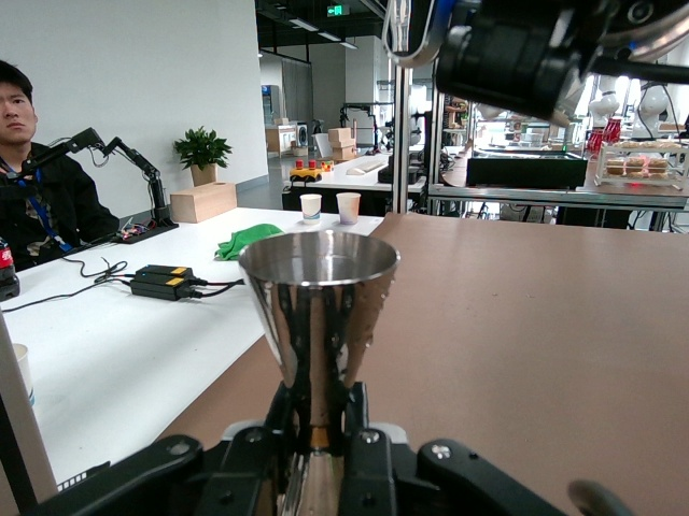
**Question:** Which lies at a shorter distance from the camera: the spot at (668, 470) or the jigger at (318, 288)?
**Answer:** the jigger at (318, 288)

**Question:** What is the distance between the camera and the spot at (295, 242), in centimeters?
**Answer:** about 13.9 cm

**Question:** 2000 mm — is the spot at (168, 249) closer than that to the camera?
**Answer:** yep

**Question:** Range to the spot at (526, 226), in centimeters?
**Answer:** about 121.6 cm

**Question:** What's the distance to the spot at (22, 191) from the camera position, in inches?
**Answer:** about 53.5 in

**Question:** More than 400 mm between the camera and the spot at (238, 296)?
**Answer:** yep

